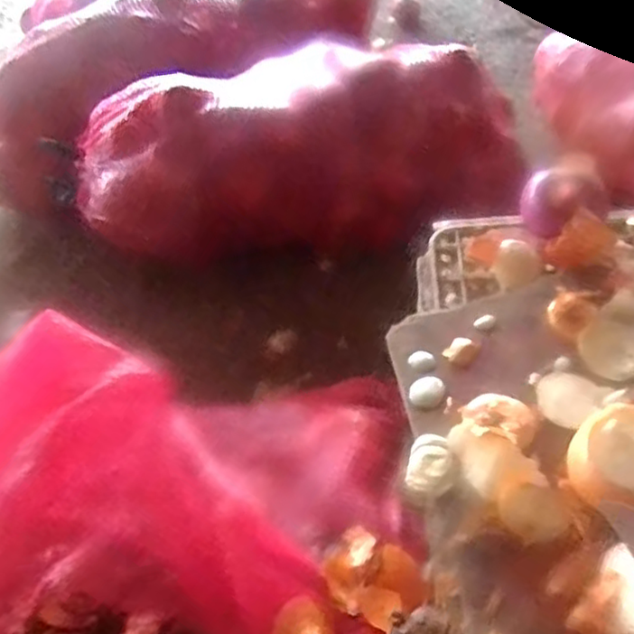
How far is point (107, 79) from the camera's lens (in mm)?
1154

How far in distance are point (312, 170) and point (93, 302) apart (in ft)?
1.43

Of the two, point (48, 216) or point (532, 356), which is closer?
point (532, 356)

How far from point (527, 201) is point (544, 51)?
597mm

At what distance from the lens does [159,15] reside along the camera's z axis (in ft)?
3.65

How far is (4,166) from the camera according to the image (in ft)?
4.05

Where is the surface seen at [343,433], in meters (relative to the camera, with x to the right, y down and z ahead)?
(0.028, 0.123, 0.689)

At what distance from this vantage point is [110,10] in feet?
3.67

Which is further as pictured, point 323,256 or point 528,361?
point 323,256

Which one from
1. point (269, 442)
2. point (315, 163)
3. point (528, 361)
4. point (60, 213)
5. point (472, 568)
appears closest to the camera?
point (472, 568)

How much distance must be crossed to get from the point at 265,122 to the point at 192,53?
31.2 cm

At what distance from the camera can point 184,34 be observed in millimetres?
1132

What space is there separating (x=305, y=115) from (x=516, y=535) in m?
0.67

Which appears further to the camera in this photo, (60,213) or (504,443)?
(60,213)

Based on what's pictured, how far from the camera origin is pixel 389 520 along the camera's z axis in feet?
2.14

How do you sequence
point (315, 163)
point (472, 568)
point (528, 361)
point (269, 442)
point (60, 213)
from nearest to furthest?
1. point (472, 568)
2. point (528, 361)
3. point (269, 442)
4. point (315, 163)
5. point (60, 213)

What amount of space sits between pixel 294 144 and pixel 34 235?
0.51 m

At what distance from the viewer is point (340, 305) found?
105.9 centimetres

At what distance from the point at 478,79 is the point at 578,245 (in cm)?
43.7

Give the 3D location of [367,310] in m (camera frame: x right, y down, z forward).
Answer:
(0.080, -0.011, 1.049)

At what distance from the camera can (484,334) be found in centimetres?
57.6

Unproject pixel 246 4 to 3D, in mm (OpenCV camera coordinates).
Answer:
(-123, -544, 1143)

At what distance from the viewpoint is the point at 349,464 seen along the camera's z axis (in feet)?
2.18
